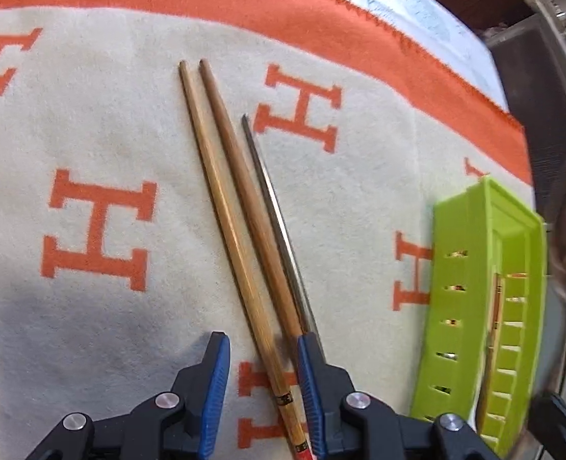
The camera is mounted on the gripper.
The front-to-back separation from the point at (70,246) back to the point at (229,41) is 0.04 m.
The cloth at (44,149) has a depth from the camera of 0.10 m.
The z-distance from the camera to the point at (502,97) is 0.31 m.
Relative to the camera, the point at (122,33) sits at a depth of 0.12 m.
Judging by eye, the point at (175,87) is 0.13 m from the camera.
In camera coordinates, the point at (385,192) has a depth of 0.17 m.
The camera is separated from the point at (116,117) by 0.12 m.
Going straight from the cloth at (44,149) to the point at (70,246) covers 0.04 m.
